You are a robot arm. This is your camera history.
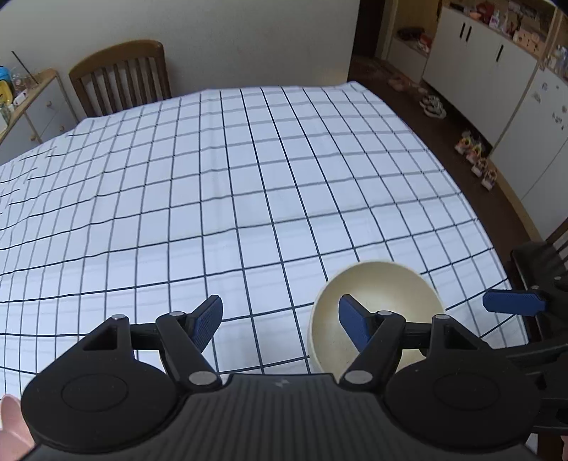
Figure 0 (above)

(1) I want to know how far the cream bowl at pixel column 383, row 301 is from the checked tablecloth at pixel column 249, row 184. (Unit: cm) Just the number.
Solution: 19.7
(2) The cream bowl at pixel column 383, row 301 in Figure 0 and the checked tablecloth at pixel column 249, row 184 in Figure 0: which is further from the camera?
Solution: checked tablecloth
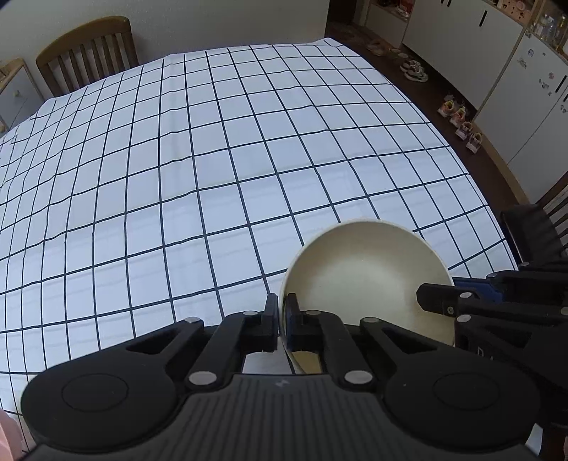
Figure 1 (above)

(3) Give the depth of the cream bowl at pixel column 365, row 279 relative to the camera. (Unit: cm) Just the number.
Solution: 17.5
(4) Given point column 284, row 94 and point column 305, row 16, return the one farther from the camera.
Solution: point column 305, row 16
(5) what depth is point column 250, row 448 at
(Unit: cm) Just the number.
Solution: 3.7
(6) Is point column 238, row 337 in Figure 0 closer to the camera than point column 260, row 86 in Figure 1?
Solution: yes
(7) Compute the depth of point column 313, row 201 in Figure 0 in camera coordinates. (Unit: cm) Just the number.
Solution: 29.7
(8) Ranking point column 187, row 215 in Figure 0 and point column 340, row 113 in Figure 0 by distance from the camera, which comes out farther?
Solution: point column 340, row 113 in Figure 0
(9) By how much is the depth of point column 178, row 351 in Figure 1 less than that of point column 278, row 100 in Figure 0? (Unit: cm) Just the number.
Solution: 34.4
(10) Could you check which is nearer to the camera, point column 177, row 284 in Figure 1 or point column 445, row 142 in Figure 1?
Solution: point column 177, row 284 in Figure 1
